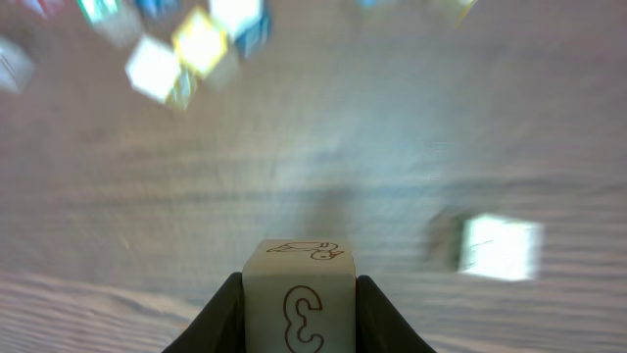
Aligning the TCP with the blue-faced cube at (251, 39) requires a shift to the left.
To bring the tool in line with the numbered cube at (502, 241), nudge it right.
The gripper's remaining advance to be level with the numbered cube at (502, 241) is 10.9 cm.
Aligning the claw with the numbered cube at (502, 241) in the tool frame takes 13.2 cm to the right and 6.2 cm down.
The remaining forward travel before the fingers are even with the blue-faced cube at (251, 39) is 18.8 cm.
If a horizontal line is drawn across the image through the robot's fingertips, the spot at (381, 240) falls above it.
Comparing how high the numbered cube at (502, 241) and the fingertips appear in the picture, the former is higher.
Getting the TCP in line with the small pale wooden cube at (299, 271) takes 0.3 cm to the left and 1.6 cm up.
